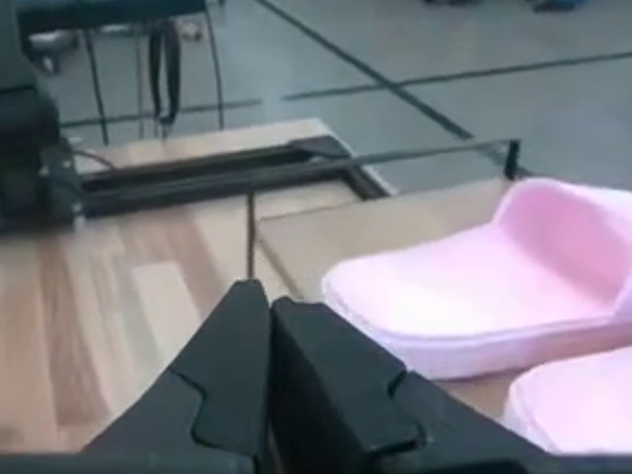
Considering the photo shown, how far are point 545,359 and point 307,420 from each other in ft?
0.98

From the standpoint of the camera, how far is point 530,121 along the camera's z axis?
325.1 cm

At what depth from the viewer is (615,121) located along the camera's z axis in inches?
129.05

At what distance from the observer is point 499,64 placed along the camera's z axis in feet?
12.76

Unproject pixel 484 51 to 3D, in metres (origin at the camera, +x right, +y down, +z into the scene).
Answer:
(0.916, -1.039, 4.076)

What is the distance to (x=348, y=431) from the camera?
0.219ft

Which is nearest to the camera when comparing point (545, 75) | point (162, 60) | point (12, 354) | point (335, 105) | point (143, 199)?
point (12, 354)

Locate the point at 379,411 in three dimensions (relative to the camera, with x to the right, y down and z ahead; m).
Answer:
(0.005, 0.016, 0.069)

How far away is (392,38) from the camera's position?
4259 millimetres

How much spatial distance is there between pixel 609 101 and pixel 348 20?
1.75 metres

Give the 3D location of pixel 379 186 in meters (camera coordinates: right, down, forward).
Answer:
(0.067, -0.057, 0.807)

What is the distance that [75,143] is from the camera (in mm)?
875

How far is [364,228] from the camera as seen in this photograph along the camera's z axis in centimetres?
47.7

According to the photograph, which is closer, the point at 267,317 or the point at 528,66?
the point at 267,317

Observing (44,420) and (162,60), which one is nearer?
(44,420)

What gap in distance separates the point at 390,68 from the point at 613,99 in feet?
3.43

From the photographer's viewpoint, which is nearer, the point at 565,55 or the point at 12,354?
the point at 12,354

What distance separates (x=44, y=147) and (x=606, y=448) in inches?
23.46

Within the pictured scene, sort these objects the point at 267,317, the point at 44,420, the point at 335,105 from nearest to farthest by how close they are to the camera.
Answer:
the point at 267,317 → the point at 44,420 → the point at 335,105

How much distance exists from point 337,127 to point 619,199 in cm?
281.1

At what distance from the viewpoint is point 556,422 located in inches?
11.56

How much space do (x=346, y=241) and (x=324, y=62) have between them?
357.3 cm

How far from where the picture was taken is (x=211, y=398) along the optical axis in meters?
0.07
